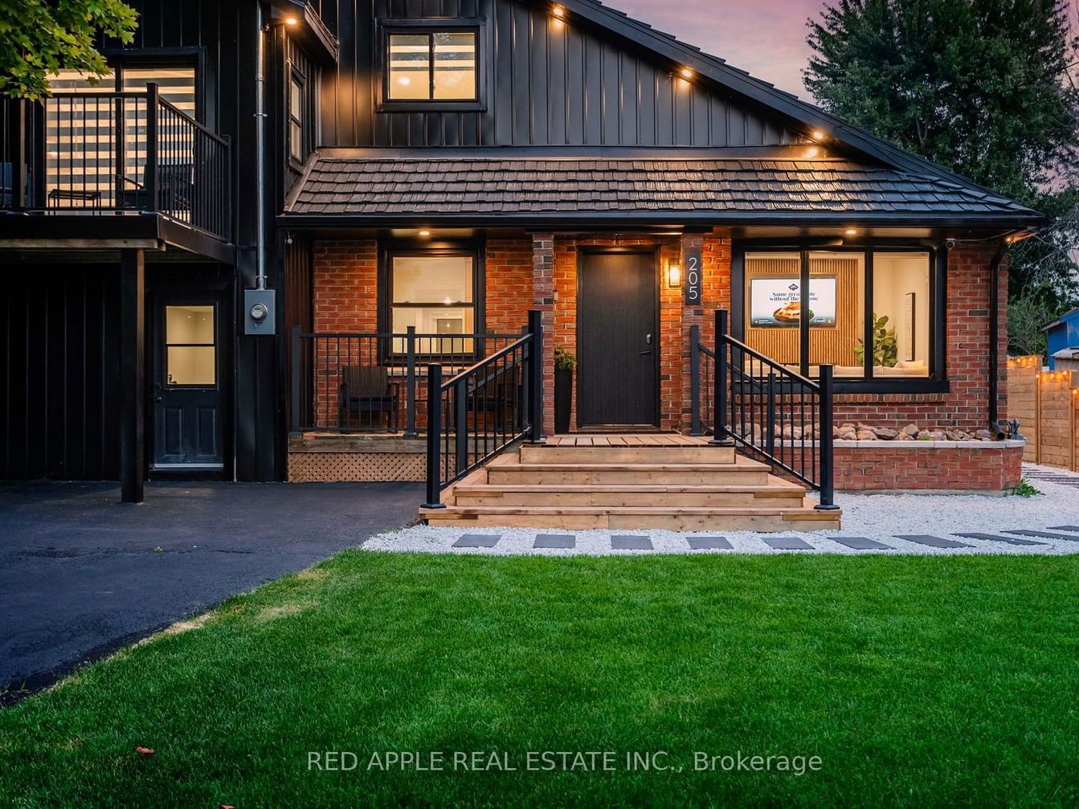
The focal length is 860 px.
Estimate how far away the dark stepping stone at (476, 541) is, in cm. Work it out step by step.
Edge pixels: (455, 541), (498, 542)
Real span ≈ 31.7 cm
Span in pixels = √((498 − 455)² + (542 − 541)²) = 43 px
Depth = focal length × real span / span in pixels = 860 × 31.7 / 43 = 634.0 cm
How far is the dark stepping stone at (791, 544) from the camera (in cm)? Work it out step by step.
Edge pixels: (762, 539), (813, 549)
Real span ≈ 38.9 cm
Span in pixels = √((813 − 762)² + (549 − 539)²) = 52 px
Depth = focal length × real span / span in pixels = 860 × 38.9 / 52 = 643.3 cm
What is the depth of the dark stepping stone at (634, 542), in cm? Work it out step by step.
Edge pixels: (610, 542), (652, 543)
Real span ≈ 30.8 cm
Span in pixels = √((652 − 610)² + (543 − 542)²) = 42 px
Depth = focal length × real span / span in pixels = 860 × 30.8 / 42 = 630.7 cm
